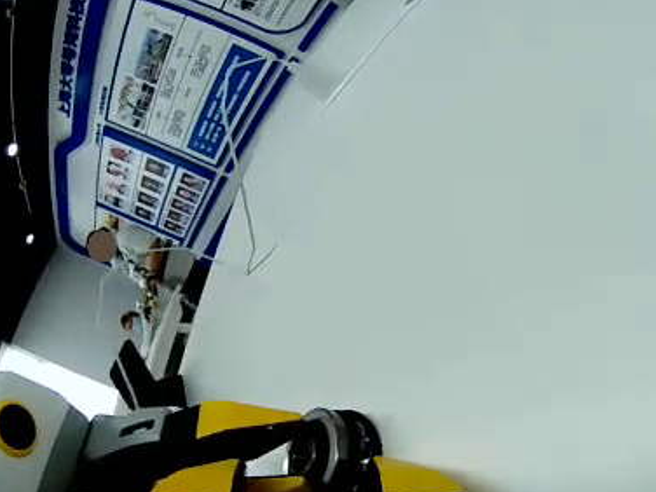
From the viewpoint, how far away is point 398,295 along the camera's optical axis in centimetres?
15.8

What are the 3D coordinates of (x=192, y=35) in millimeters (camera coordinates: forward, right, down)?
(1919, -803, -1332)

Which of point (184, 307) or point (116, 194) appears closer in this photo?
point (184, 307)

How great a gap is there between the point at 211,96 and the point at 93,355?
3.300 meters

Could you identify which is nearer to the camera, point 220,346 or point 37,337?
point 220,346

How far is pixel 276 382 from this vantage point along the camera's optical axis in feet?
0.747

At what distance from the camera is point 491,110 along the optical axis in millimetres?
153

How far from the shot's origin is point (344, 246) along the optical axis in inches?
9.01

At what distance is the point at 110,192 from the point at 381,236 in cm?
361.6

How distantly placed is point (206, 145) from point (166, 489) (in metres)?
2.835

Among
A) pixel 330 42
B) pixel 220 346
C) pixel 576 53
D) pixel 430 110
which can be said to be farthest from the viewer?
pixel 330 42

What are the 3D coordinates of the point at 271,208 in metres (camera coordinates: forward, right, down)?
(0.485, -0.075, -0.050)

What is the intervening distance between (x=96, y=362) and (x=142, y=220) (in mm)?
1837

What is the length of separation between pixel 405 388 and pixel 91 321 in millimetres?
4672

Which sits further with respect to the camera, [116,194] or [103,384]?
[103,384]

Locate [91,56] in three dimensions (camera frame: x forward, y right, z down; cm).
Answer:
(198.3, -162.9, -141.3)

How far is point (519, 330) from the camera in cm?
9.6

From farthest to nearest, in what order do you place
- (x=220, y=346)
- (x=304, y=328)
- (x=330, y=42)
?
(x=330, y=42)
(x=220, y=346)
(x=304, y=328)

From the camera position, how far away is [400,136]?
0.748ft

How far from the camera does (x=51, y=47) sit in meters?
1.872

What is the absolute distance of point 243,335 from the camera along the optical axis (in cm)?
34.8

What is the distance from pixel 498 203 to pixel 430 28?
221 millimetres

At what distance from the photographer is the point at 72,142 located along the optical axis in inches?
102.95
